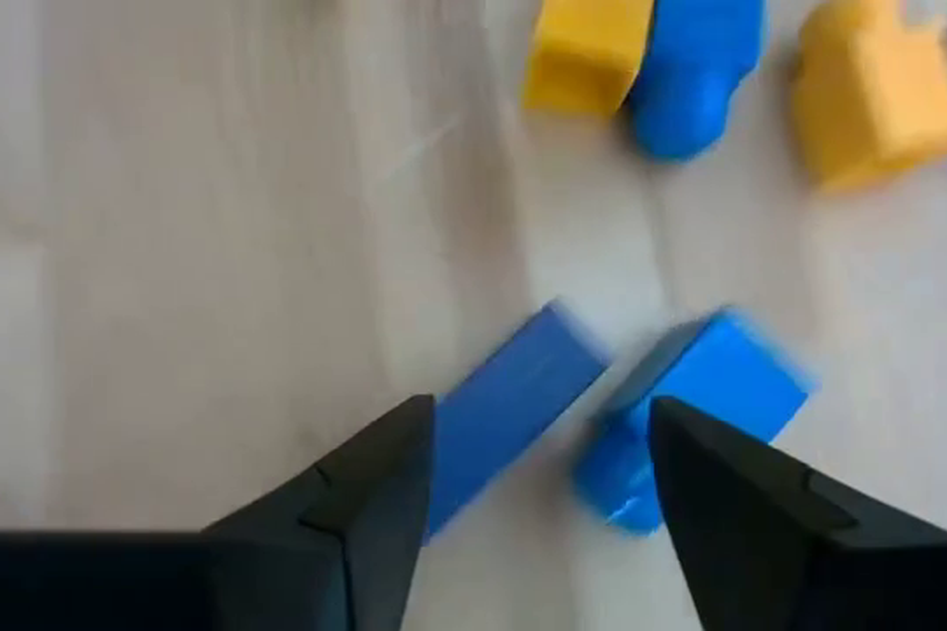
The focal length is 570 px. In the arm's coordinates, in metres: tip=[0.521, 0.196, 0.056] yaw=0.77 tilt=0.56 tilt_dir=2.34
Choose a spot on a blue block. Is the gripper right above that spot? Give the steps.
Blue block: pixel (498, 411)
Where the gripper would land: (531, 420)
Gap right in the picture ≈ -0.009 m
Gap up in the picture ≈ 0.001 m
Picture right, in the arm's axes = (cos(yaw), sin(yaw)) = (cos(0.77), sin(0.77)) = (0.718, 0.696)
Picture up, in the arm's axes = (-sin(yaw), cos(yaw)) = (-0.696, 0.718)
Move = gap right × picture right + gap up × picture up = -0.009 × (0.718, 0.696) + 0.001 × (-0.696, 0.718) = (-0.007, -0.006) m
Target = tip + move = (0.521, 0.196) + (-0.007, -0.006) = (0.514, 0.190) m
Distance to move = √((-0.007)² + (-0.006)²) = 0.009 m
Lined up (within 0.02 m)? 0.009 < 0.02, so yes
